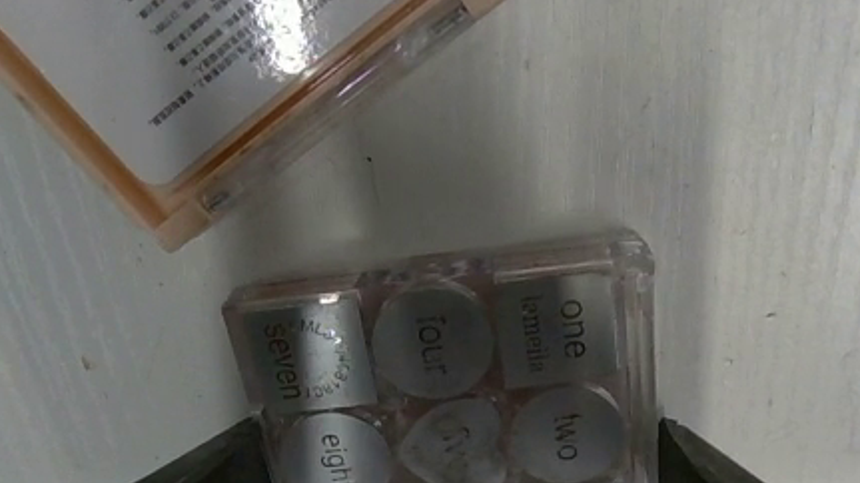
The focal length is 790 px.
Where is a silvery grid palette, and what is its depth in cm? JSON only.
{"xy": [447, 422], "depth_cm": 13.6}
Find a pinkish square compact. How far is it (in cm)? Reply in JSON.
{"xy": [180, 20], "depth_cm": 10.7}
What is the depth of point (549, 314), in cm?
12.9
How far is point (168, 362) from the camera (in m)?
0.142
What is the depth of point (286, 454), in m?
0.140
